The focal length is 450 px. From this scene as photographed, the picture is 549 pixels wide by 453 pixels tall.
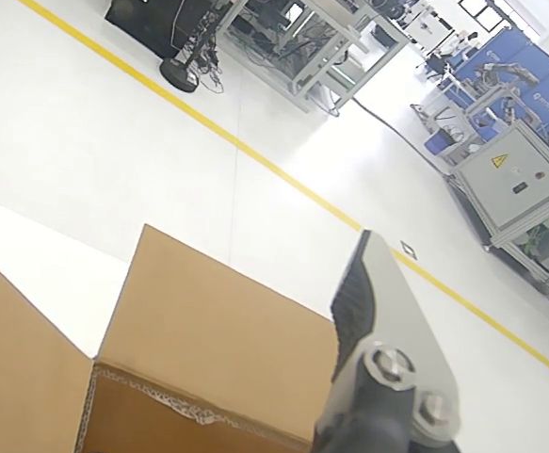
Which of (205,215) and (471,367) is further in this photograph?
(471,367)

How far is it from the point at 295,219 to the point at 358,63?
235.0cm

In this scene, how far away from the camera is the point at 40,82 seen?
5.847ft

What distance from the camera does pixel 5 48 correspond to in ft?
5.743

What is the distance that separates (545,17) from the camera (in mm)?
7052

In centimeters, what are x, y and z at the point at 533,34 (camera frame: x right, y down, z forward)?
(354.0, -266.0, 707.7)

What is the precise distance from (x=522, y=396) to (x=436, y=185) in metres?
2.359

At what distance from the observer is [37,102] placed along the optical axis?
5.566 ft

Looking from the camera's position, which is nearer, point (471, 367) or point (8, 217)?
point (8, 217)

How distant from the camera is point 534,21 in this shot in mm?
7064

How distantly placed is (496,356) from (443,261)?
2.455 ft

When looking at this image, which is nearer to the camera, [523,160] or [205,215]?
[205,215]

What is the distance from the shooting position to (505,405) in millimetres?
2978

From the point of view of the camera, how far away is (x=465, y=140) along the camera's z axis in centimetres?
544.1

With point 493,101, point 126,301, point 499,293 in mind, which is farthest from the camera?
point 493,101

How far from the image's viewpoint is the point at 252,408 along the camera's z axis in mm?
382

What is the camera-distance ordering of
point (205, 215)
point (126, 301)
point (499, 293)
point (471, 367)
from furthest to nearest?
point (499, 293) > point (471, 367) > point (205, 215) > point (126, 301)

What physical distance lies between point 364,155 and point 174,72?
207.1cm

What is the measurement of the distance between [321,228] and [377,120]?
2797 mm

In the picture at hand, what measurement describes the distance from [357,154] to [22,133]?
9.762 feet

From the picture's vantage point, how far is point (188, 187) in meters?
2.096

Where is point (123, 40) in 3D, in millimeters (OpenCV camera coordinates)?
(-869, -1115, 2530)

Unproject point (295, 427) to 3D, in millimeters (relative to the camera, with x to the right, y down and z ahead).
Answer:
(17, 170, 402)
